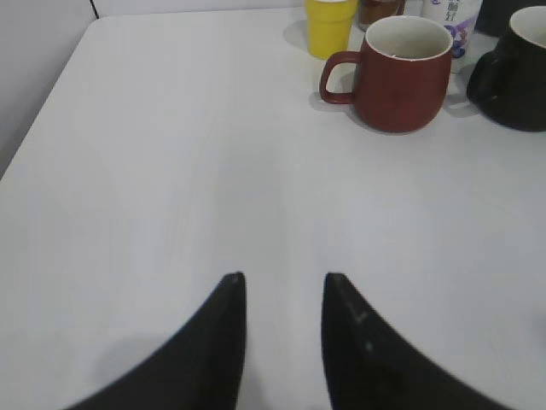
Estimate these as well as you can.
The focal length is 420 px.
Which way should I jog the tool to line it up with the yellow cup seen at (330,26), left or right? Tell me briefly.
Right, that's it.

Which way should I jog the tool to line it up with the black mug seen at (519,72), left or right? Tell me briefly.
Right, that's it.

What advance is still needed to bring the fingertips level with the black mug seen at (519,72)? Tell me briefly.
11.5 inches ahead.

Distance the end effector must still advance to draw level with the yellow cup seen at (330,26)? Tell me briefly.
Something like 16.1 inches.

